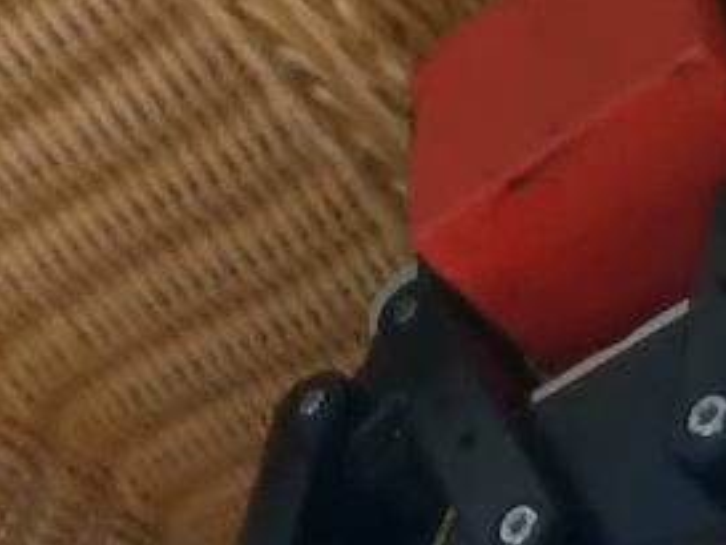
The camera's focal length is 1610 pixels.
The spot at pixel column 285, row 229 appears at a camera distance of 396 millimeters.
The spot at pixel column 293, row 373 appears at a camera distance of 430 millimeters.
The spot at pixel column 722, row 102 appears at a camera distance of 175 millimeters.
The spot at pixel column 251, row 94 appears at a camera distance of 371 millimeters.
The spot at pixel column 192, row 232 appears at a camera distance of 400 millimeters.
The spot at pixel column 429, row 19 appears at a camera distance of 301 millimeters.
